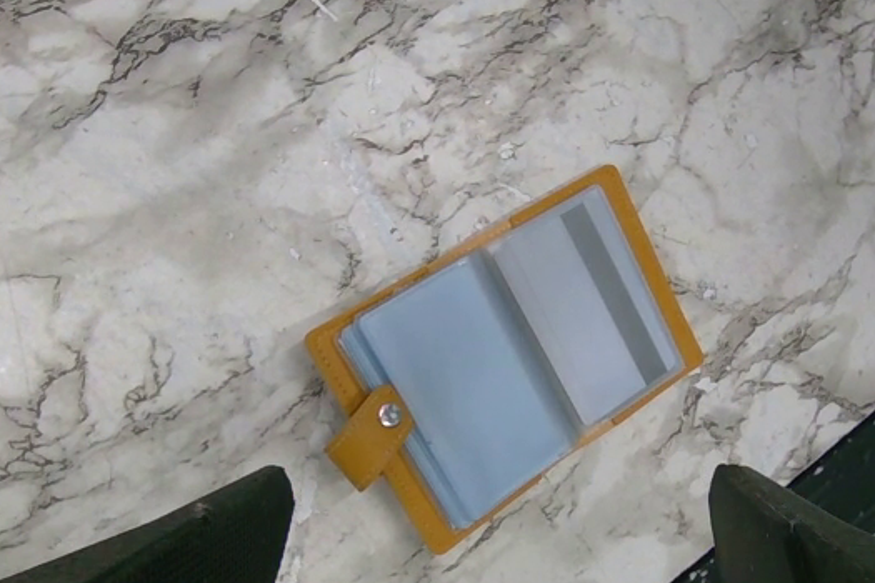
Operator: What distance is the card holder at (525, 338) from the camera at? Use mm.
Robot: 302 mm
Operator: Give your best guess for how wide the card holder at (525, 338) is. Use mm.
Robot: 97 mm
